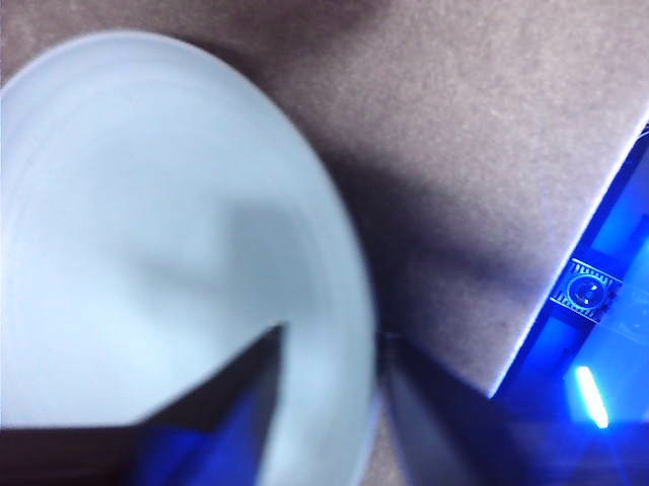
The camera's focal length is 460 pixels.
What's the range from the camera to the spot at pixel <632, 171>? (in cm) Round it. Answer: Estimated at 19 centimeters.
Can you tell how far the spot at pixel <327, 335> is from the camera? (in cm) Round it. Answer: Close to 16 centimeters.
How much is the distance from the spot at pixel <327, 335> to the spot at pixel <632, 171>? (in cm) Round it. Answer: Around 15 centimeters.
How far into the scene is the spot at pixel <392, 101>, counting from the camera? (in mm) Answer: Roughly 161 millimeters.
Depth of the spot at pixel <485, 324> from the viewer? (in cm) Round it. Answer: Its depth is about 16 centimeters.
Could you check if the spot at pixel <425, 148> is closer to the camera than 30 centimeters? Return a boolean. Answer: true
